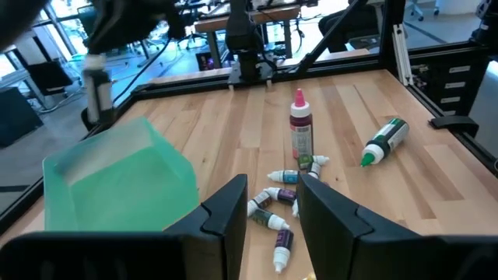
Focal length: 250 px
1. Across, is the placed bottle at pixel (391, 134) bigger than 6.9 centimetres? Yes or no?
No.
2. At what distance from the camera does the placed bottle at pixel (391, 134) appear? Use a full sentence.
Measured from the camera, the placed bottle at pixel (391, 134) is 38.1 centimetres away.
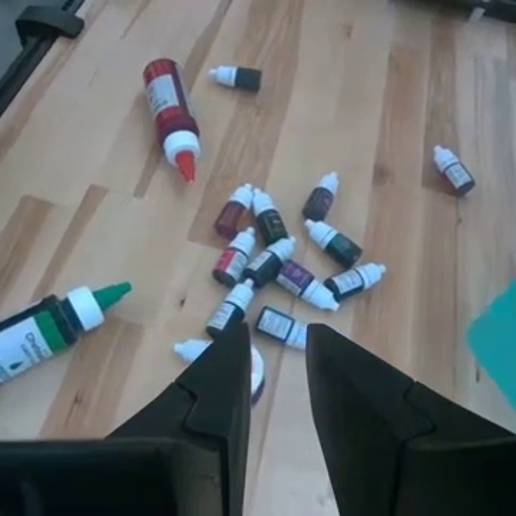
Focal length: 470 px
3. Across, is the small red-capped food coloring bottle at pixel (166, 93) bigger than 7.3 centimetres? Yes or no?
No.
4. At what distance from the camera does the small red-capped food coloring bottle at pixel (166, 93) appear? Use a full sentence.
Measured from the camera, the small red-capped food coloring bottle at pixel (166, 93) is 37.7 centimetres away.
